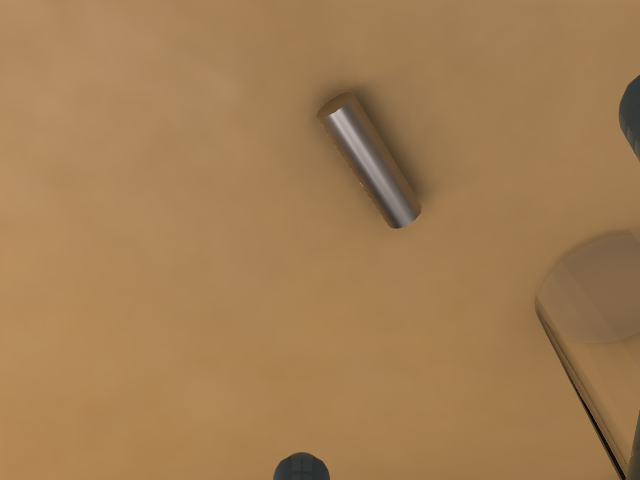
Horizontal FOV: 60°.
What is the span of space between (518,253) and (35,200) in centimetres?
21.2

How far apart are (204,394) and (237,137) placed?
151 mm

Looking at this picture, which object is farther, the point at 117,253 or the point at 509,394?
the point at 509,394

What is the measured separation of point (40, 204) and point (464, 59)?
0.600 feet

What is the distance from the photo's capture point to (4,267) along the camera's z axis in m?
0.26

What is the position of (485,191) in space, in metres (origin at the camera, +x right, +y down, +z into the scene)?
(0.070, -0.020, 0.235)

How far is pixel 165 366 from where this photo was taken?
0.29 meters

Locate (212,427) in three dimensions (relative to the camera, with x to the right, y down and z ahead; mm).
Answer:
(-61, 106, 315)

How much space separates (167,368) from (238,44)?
17.1cm

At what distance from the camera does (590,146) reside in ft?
0.73

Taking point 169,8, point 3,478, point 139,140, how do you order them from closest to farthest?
point 169,8 < point 139,140 < point 3,478

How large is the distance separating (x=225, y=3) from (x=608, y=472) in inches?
13.36

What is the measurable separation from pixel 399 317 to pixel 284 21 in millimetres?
147

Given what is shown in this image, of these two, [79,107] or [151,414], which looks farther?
[151,414]

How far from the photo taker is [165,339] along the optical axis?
27.9 cm

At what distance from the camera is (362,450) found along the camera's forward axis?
0.33 meters

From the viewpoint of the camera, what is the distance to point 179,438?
320 mm

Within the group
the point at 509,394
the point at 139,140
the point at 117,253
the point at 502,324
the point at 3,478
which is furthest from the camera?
the point at 3,478

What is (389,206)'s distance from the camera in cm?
22.1

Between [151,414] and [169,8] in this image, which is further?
[151,414]

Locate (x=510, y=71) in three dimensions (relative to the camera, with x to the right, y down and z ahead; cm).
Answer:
(7.1, -6.3, 20.8)

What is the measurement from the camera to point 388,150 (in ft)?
0.74

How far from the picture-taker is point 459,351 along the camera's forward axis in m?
0.28
